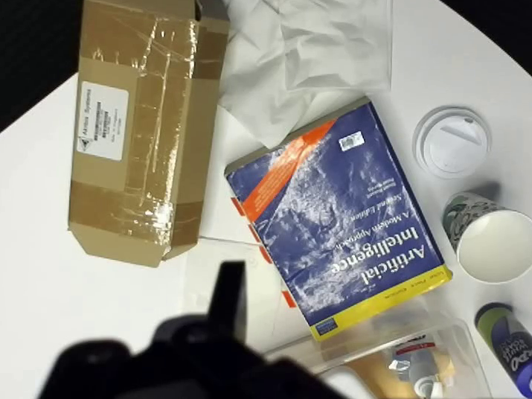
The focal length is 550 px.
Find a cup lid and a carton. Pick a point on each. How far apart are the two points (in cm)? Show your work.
Cup lid: at (452, 141), depth ≈ 63.3 cm
Carton: at (144, 128), depth ≈ 57.9 cm
Offset in the image plane ≈ 34.3 cm
Depth offset = 63.3 − 57.9 = 5.4 cm
Straight-line distance = √(offset in the image plane² + depth offset²) = √(34.3² + 5.4²) = 34.7 cm
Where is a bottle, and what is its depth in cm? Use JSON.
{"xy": [516, 348], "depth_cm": 62.1}
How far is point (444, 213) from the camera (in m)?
0.665
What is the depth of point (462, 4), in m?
1.334
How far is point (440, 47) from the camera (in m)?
0.610
